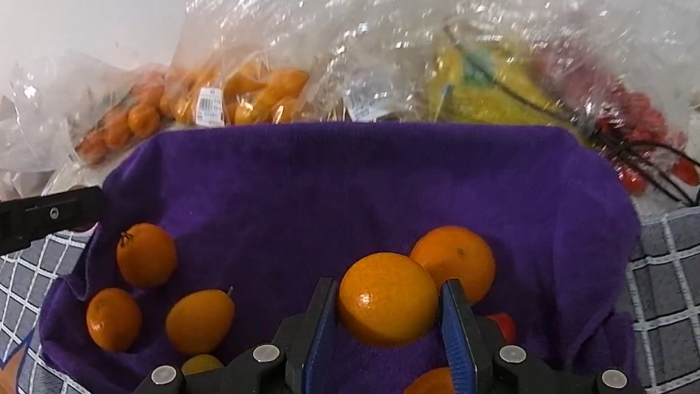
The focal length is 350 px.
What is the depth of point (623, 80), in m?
0.218
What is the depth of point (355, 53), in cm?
25.3
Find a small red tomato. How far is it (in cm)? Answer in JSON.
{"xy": [684, 169], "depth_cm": 20.2}
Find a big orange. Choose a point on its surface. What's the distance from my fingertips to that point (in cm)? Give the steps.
Where the fingertips would meet: pixel (392, 296), depth ≈ 12.9 cm
Big orange: pixel (387, 306), depth ≈ 10.5 cm
Ahead = object depth − fingertip depth = 10.5 − 12.9 = -2.4 cm
Right of the fingertips ≈ -0.2 cm
Down from the fingertips ≈ -0.4 cm
Straight-line distance = √(ahead² + right² + down²) = √((-2.4)² + (-0.2)² + (-0.4)²) = 2.4 cm
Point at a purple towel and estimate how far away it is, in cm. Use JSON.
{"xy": [269, 209], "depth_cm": 22.5}
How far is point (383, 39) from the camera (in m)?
0.244
